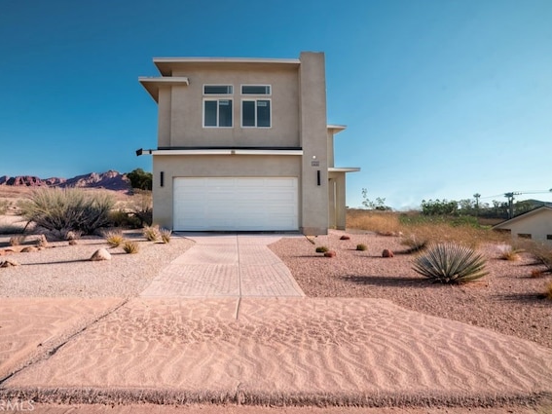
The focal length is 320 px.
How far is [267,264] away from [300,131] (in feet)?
29.0

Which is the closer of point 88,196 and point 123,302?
point 123,302

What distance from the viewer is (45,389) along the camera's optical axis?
2.68 m

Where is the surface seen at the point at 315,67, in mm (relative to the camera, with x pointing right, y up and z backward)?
(1870, 6600, -15192)

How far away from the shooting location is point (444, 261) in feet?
21.3

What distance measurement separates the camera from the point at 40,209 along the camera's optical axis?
457 inches

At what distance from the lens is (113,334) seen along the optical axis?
12.3ft

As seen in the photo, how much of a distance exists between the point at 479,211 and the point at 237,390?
43671 millimetres

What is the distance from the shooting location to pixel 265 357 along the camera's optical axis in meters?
3.33

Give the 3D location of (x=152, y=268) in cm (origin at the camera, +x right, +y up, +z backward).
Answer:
(-293, -145, -743)

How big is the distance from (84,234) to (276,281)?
1005 centimetres

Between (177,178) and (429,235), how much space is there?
424 inches

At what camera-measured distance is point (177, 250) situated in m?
9.95

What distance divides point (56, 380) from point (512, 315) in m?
5.69

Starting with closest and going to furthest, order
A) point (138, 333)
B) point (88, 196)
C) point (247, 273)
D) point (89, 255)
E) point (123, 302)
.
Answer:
point (138, 333), point (123, 302), point (247, 273), point (89, 255), point (88, 196)

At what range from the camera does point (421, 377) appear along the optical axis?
302cm

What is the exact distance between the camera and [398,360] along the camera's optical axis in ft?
10.8

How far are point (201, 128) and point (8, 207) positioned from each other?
807 inches

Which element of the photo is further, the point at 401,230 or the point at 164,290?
the point at 401,230

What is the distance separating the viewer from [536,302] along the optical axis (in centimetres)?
530

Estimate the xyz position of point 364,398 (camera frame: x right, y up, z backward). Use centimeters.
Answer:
(74, -161, -271)

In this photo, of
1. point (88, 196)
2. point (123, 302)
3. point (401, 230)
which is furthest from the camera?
point (401, 230)
